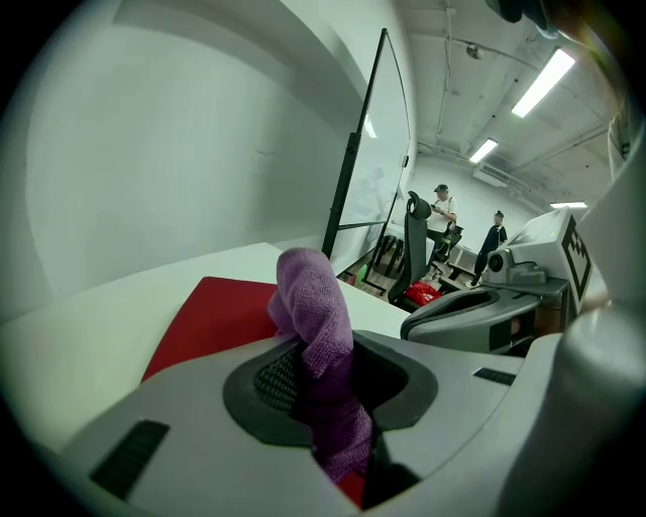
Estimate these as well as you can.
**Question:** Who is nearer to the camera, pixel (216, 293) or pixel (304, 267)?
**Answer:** pixel (304, 267)

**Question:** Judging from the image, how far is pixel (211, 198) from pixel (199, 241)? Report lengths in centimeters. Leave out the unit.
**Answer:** 14.4

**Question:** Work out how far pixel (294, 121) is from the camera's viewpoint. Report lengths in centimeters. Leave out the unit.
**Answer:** 50.0

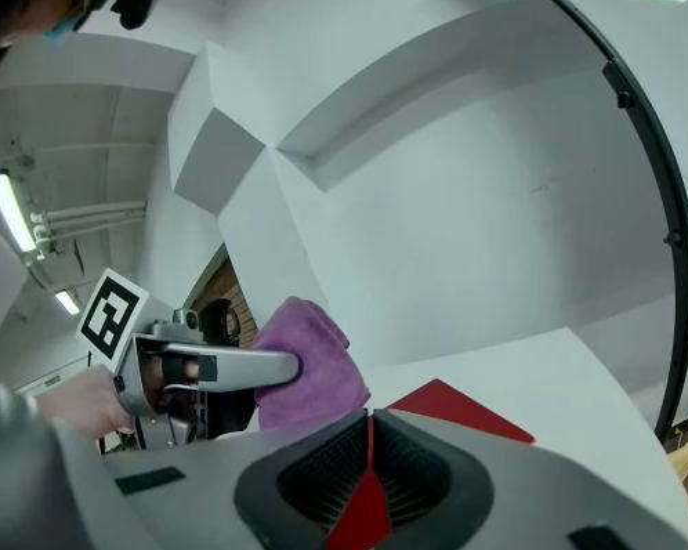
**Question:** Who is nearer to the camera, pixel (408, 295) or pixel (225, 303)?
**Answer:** pixel (408, 295)

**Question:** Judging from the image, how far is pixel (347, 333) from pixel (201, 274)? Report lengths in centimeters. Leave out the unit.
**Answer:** 104.4

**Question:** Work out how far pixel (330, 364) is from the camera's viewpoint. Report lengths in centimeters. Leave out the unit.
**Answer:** 17.2

